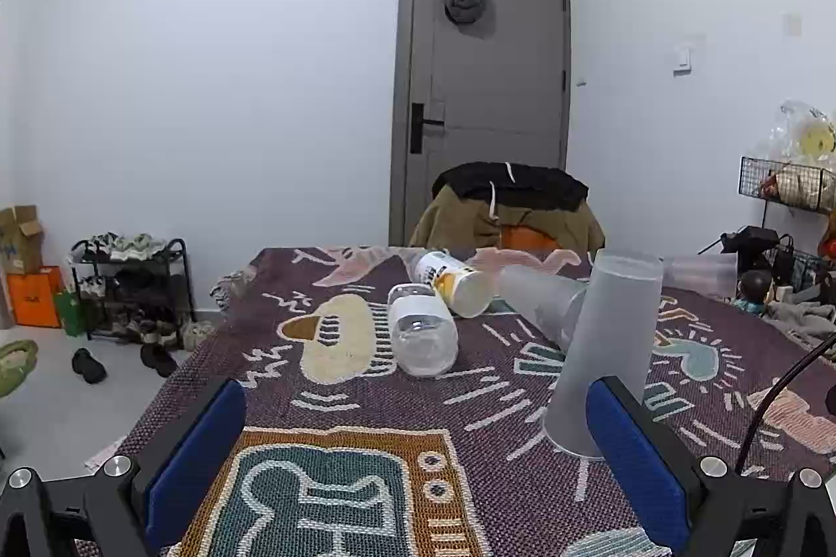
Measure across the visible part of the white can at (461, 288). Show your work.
Physical size ~ 11.6 cm
Opposite edges: (416, 266), (490, 303)
Size in pixels = sqrt((490 - 416)**2 + (303 - 266)**2) = 83 px
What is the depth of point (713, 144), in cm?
97.1
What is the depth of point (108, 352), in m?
1.56
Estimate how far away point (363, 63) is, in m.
1.70
